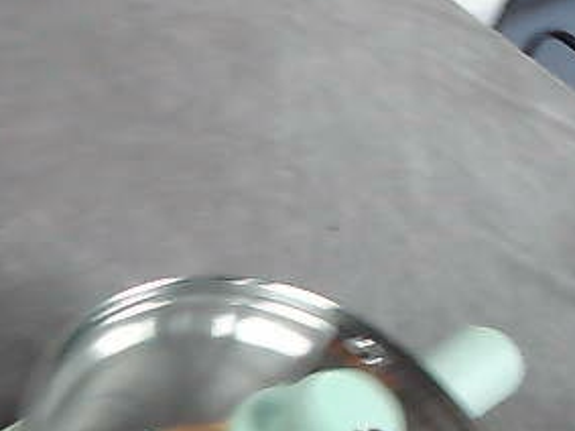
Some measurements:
As far as I can tell, the spot at pixel (376,364) is 12.9 inches from the camera.
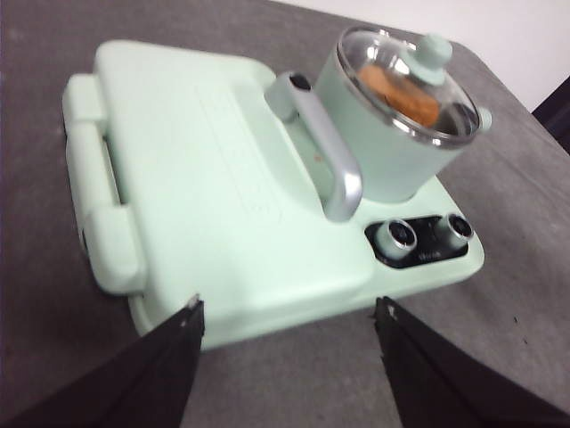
As far as I can tell, the spot at pixel (354,270) is 11.4 inches from the camera.
